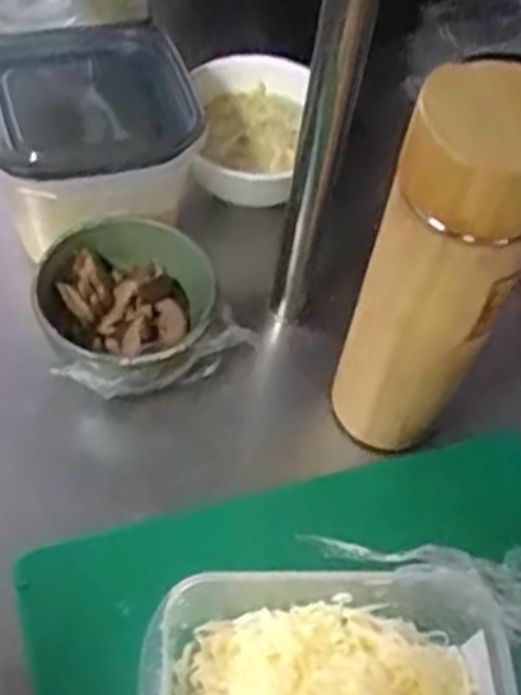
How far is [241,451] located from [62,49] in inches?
11.95

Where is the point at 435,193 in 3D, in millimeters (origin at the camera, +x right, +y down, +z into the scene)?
(72, -63, 370)

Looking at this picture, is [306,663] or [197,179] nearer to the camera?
[306,663]

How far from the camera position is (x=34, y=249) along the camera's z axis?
54.6 centimetres

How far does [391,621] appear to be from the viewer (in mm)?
414

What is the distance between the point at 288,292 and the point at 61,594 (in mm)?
238

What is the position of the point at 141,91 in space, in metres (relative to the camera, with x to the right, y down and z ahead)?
(-0.076, -0.162, 0.568)

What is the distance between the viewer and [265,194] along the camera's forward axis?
595mm

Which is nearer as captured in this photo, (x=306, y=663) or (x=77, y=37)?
(x=306, y=663)

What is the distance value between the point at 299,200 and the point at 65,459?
21.1 cm

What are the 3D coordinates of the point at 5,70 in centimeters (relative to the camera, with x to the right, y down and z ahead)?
(-16.4, -17.7, 56.7)

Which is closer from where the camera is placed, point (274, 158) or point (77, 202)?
point (77, 202)

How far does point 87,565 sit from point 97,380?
108 millimetres

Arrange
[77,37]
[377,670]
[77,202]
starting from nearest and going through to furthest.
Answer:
[377,670] < [77,202] < [77,37]

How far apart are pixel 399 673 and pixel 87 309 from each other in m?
0.277

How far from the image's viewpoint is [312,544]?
457 mm

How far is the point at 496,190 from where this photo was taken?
0.346m

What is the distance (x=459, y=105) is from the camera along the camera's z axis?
1.180ft

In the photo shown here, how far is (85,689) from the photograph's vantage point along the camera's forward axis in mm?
428

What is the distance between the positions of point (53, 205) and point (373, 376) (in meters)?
0.214

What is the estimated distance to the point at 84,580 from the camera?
440 millimetres

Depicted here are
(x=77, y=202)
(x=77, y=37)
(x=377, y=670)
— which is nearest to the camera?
(x=377, y=670)

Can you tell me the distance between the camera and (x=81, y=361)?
0.488 m
